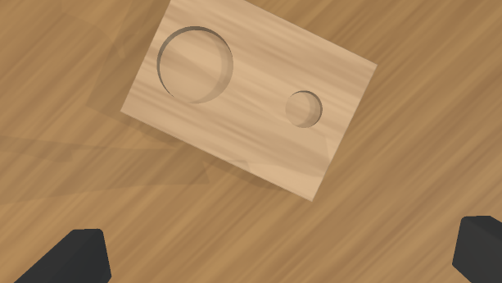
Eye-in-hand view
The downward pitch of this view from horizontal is 89 deg.
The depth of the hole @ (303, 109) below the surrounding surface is 4 millimetres.
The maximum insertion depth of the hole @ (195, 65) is 5 millimetres.
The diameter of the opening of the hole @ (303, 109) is 18 millimetres.
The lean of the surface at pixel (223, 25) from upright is 90 deg.
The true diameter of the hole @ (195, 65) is 37 millimetres.
